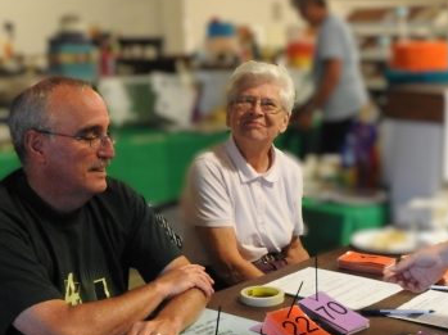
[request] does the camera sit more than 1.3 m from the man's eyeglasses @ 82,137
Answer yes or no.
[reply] yes
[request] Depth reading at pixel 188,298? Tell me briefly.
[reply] In camera coordinates, pixel 188,298 has a depth of 2.05 m.
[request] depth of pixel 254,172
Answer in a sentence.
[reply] The distance between the camera and pixel 254,172 comes out to 2.05 m.
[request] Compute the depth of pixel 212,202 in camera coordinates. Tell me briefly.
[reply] Pixel 212,202 sits 2.05 m from the camera.
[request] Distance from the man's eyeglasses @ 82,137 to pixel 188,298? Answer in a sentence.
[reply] Going straight from pixel 188,298 to the man's eyeglasses @ 82,137 covers 0.34 m.
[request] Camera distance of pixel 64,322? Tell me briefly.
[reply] Pixel 64,322 sits 1.90 m from the camera.
